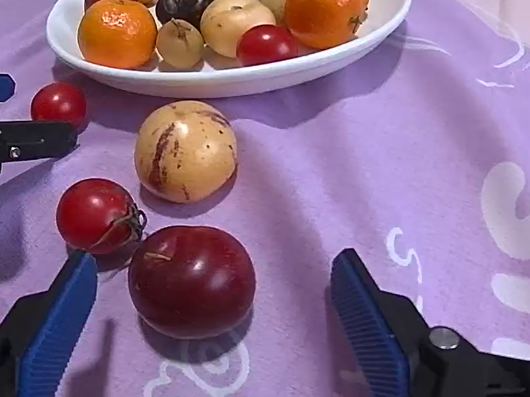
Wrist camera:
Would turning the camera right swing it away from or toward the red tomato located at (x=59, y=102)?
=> away from
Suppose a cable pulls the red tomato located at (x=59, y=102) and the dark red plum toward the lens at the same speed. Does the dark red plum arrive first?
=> yes
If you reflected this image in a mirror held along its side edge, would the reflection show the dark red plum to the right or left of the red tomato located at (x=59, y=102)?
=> left
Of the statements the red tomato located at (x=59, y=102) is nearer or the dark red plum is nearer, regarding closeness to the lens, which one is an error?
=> the red tomato is nearer
